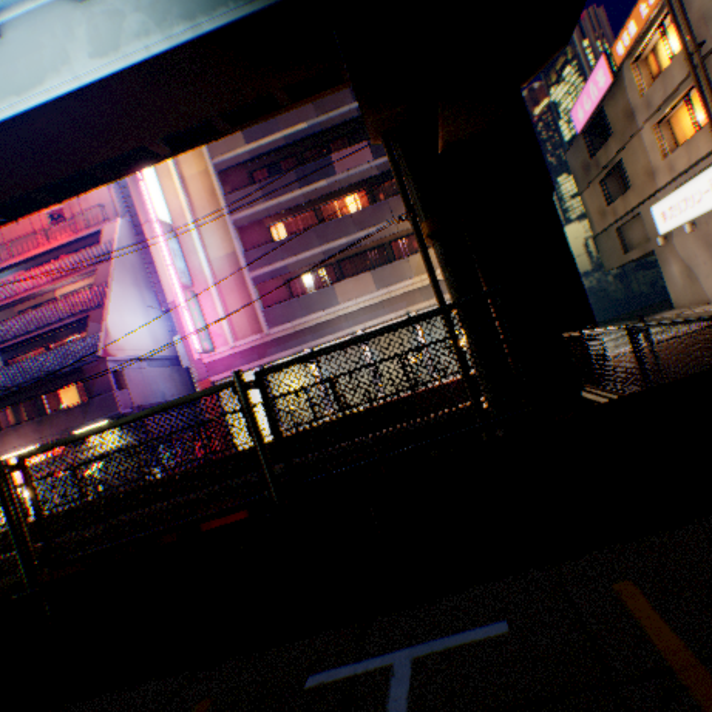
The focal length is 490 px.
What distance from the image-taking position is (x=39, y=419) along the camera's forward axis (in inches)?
1089

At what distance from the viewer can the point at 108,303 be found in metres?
29.1

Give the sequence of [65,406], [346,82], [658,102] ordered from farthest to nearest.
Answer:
[65,406] > [658,102] > [346,82]

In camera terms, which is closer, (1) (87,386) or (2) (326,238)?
(2) (326,238)

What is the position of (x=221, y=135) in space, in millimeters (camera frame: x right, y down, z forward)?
(-3553, -5942, 13538)

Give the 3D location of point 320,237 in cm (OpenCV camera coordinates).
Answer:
(-174, -615, 2560)

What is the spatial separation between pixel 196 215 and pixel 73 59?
19.2 m

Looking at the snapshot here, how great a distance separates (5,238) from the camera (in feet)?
118

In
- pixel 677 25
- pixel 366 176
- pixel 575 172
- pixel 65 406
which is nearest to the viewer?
pixel 677 25

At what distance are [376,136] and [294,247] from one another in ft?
46.0

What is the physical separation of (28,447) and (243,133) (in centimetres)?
2046

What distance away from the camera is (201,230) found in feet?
88.2

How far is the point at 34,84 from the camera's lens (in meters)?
8.38

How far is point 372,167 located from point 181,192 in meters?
10.2

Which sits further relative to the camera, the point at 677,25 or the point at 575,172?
the point at 575,172

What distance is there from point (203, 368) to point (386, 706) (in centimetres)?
2554

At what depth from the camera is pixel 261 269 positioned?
85.9ft

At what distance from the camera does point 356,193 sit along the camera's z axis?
87.8ft

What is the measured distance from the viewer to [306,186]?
2568 cm

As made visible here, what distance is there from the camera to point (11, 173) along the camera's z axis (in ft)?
32.7

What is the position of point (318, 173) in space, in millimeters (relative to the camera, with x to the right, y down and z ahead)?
(-1818, -9395, 25566)

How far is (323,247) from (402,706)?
2411 centimetres

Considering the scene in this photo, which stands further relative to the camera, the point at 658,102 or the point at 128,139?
the point at 658,102
